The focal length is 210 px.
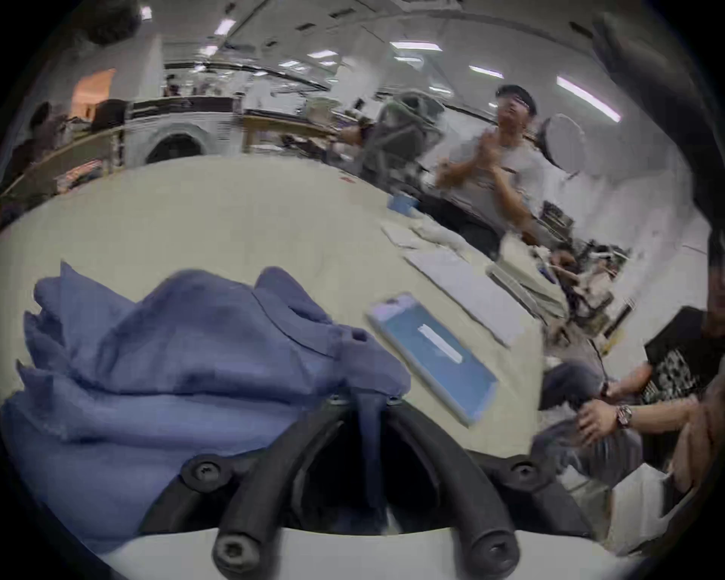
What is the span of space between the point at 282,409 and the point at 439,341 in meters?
0.167

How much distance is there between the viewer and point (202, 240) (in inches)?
8.47

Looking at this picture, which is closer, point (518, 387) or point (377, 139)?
point (518, 387)

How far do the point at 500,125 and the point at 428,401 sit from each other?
1.097 m

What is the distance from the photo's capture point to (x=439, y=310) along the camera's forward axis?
26.0cm

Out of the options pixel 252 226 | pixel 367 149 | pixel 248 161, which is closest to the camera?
pixel 252 226

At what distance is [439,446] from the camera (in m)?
0.062

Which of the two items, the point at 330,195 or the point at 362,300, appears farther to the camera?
the point at 330,195

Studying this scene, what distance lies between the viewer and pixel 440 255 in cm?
39.5

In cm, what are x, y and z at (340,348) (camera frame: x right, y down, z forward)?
(-1.5, 3.8, 13.7)

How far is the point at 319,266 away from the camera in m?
0.249

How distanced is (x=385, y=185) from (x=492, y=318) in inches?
44.76

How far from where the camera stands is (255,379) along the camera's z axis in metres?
0.103

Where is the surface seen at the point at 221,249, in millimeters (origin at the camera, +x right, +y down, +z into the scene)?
(-165, -48, 215)

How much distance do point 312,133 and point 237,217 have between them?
48.19 inches

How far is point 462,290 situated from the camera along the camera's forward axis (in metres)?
0.319

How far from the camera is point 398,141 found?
102.7cm

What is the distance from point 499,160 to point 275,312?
1.022 meters

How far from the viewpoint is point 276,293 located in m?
0.179

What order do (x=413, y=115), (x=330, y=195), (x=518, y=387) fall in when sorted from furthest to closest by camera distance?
(x=413, y=115) > (x=330, y=195) > (x=518, y=387)

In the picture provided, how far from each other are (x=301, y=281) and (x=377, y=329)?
92 millimetres

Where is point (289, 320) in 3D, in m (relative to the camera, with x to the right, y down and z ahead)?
(-0.053, 0.021, 0.147)
